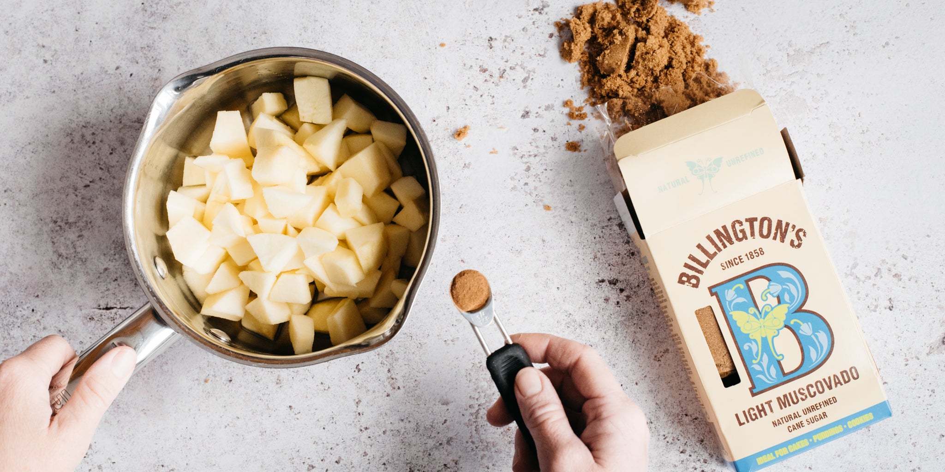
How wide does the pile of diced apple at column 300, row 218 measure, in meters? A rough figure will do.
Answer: 0.14 meters
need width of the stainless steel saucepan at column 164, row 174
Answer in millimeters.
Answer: 174 millimeters
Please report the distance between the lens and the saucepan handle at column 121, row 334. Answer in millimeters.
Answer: 319 millimeters
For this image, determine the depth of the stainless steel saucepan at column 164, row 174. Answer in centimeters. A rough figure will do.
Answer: 36 centimeters
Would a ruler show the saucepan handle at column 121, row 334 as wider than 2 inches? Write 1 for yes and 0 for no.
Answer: 0
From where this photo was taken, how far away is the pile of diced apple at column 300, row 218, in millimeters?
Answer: 355 millimeters
